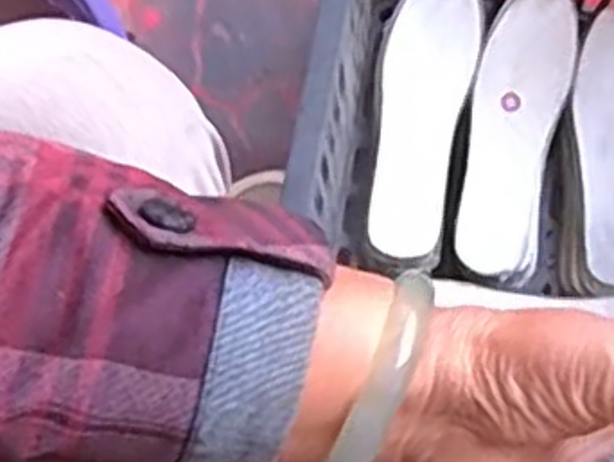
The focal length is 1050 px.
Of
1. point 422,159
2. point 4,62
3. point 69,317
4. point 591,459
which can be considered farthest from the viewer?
point 422,159

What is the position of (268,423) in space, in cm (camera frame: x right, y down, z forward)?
(-1.2, 5.8, 31.7)

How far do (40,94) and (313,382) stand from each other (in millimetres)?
145

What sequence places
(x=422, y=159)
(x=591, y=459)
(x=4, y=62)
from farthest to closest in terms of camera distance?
(x=422, y=159)
(x=4, y=62)
(x=591, y=459)

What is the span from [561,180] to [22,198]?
57.7 centimetres

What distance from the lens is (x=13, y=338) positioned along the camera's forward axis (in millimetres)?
306

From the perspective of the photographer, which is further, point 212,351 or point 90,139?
point 90,139

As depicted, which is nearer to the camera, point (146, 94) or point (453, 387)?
point (453, 387)

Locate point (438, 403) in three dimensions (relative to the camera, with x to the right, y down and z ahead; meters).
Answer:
(0.042, 0.054, 0.327)

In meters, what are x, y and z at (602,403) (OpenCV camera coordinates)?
(0.087, 0.051, 0.304)

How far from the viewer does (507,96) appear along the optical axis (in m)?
0.823

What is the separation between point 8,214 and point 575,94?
0.602 m

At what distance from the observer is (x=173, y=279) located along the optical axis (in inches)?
12.44

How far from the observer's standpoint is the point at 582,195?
807 millimetres

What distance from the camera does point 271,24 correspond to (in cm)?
89.8

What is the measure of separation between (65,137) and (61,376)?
0.318 ft

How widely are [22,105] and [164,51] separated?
1.834 feet

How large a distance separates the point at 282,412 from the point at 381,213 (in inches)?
18.93

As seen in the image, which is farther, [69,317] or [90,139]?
[90,139]

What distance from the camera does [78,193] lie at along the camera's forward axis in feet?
1.069

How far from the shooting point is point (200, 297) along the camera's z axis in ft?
1.032

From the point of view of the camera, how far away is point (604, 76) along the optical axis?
82.4 cm

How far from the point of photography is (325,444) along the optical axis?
332 mm
